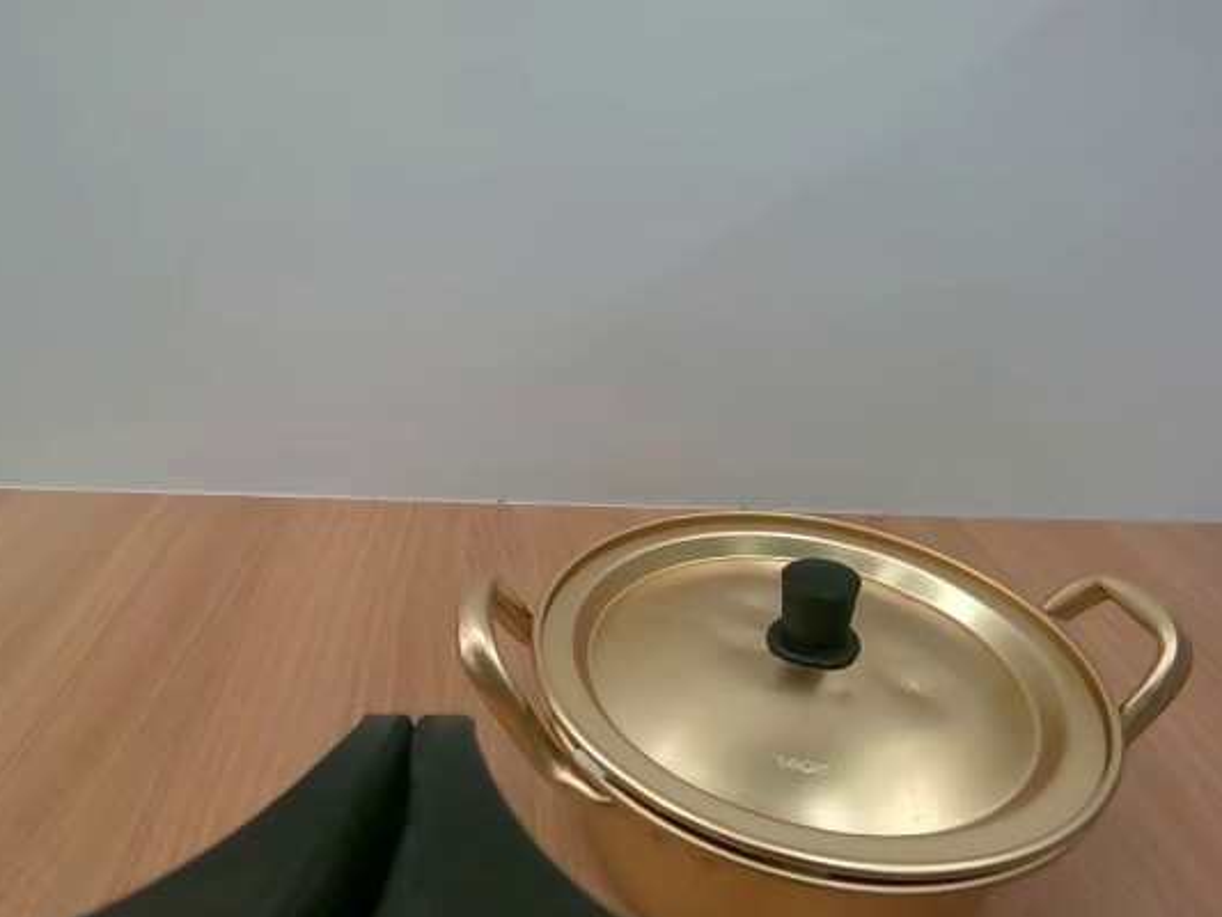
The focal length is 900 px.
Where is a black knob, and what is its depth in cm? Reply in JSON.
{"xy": [815, 636], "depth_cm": 26.3}
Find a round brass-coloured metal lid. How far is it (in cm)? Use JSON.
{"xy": [959, 750], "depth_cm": 24.2}
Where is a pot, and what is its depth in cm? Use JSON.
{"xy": [821, 737], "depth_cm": 24.3}
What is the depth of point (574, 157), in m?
0.419
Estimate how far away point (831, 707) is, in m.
0.251
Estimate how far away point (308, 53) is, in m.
0.400
